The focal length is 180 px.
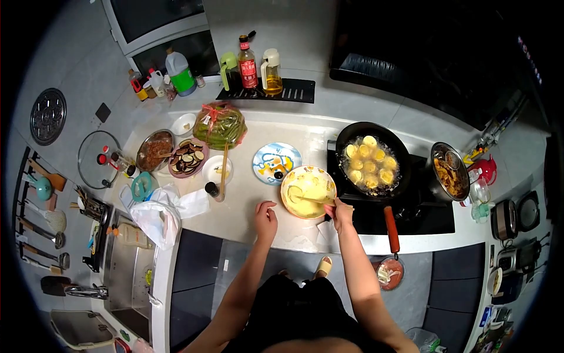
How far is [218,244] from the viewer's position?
51.02 inches

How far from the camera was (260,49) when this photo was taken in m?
0.547

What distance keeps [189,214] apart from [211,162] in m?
0.254

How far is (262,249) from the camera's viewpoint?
0.465 m

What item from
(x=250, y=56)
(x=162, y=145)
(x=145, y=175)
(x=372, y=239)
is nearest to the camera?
(x=250, y=56)

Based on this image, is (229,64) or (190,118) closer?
(229,64)

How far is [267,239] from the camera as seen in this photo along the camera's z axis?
48.3cm

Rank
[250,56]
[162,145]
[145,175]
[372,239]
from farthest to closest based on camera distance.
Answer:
1. [162,145]
2. [145,175]
3. [372,239]
4. [250,56]

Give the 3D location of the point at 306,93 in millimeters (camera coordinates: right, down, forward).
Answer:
(97, -339, 672)

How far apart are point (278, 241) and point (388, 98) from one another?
0.772 metres

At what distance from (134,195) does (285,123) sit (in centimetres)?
84.7

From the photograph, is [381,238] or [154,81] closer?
[381,238]

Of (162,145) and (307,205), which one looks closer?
(307,205)

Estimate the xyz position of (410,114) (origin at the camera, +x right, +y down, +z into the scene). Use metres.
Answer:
(0.643, -0.318, 0.696)

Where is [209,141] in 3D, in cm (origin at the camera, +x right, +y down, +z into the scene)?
(-33.5, -16.7, 78.3)

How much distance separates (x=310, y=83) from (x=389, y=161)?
0.465 m

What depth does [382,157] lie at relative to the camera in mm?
666

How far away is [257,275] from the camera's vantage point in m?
0.430

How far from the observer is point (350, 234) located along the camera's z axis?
0.449 meters

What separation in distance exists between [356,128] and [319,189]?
0.952ft

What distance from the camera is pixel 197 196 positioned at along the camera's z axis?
2.405 feet

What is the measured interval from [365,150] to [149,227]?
0.941 meters

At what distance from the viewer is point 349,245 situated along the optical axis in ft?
1.409
